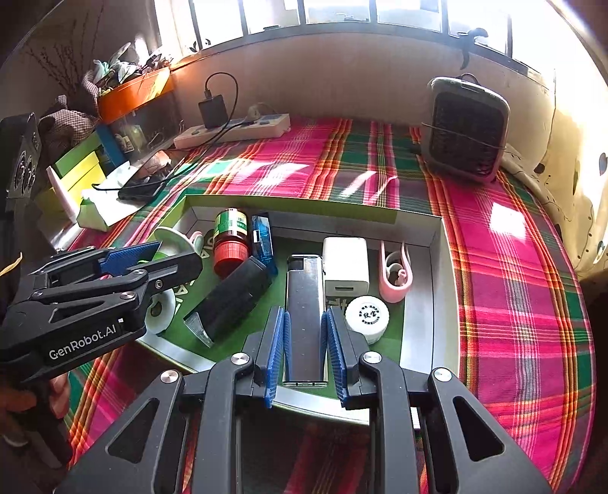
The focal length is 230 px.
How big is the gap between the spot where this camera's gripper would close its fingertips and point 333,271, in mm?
39

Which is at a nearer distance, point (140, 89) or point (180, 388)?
point (180, 388)

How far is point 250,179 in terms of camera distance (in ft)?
0.922

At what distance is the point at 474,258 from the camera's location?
169 millimetres

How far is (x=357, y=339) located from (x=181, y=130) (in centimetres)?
71.9

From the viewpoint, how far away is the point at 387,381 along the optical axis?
2.54 inches

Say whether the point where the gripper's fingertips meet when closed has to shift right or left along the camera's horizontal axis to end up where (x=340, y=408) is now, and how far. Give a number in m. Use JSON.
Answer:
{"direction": "right", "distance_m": 0.021}

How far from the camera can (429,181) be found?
0.248 metres

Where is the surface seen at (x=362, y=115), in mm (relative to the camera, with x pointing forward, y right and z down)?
(403, 122, -284)

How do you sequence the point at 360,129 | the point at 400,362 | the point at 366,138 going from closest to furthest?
the point at 400,362 → the point at 366,138 → the point at 360,129

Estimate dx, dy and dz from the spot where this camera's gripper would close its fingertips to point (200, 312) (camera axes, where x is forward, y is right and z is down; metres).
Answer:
(0.003, -0.064, -0.001)

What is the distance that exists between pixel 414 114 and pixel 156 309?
0.505 metres

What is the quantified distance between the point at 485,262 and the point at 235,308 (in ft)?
0.697

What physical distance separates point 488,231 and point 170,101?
29.41 inches

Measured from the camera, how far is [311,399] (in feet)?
0.388

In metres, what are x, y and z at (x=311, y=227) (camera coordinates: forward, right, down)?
(0.197, 0.007, -0.023)

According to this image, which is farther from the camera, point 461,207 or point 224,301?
point 461,207

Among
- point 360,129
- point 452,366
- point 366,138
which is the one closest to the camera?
point 452,366

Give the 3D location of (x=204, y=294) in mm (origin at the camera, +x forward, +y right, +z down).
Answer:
(174, -78, 31)

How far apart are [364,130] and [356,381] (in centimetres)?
41.1

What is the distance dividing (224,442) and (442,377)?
0.070 metres

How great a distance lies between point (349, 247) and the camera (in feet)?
0.535

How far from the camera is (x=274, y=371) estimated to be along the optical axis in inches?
3.14

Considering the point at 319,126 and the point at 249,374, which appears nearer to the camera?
the point at 249,374

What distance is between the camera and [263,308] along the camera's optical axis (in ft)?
0.533

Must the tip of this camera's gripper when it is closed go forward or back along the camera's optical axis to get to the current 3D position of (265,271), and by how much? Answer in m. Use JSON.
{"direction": "forward", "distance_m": 0.027}

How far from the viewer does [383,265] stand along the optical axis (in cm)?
15.3
